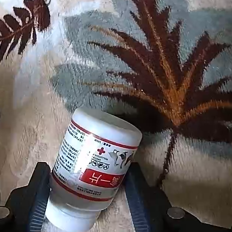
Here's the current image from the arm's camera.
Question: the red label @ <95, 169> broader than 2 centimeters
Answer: yes

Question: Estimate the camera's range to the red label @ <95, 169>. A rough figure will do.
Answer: Its depth is about 10 centimeters.

